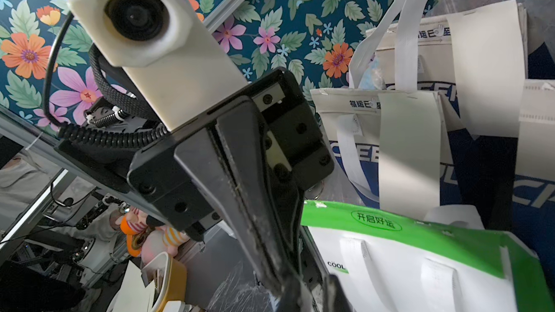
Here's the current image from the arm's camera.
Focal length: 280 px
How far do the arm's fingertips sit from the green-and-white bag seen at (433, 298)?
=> 7.3 inches
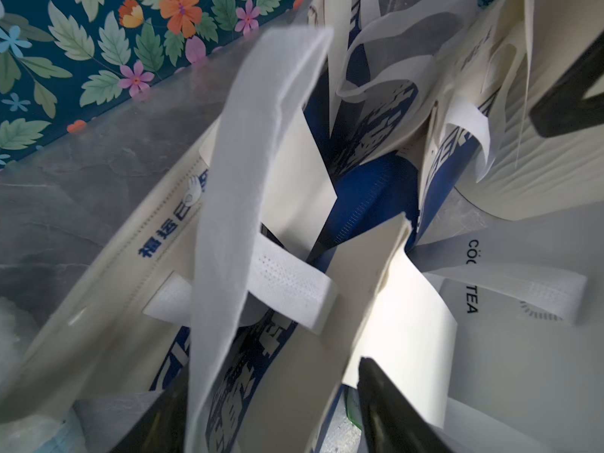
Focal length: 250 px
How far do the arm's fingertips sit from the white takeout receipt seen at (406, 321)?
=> 3.4 inches
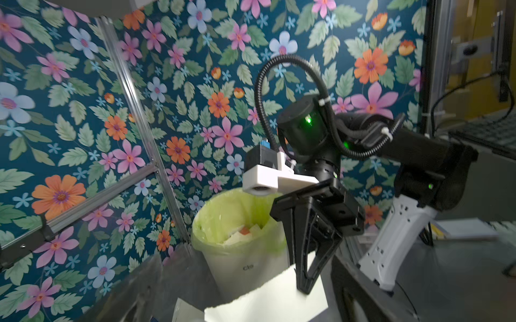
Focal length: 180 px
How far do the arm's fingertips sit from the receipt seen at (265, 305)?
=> 3.8 inches
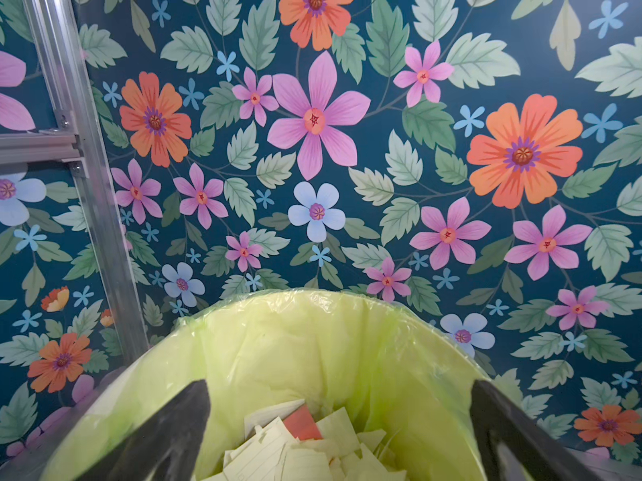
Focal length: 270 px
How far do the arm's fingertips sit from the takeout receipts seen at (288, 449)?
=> 9.3 inches
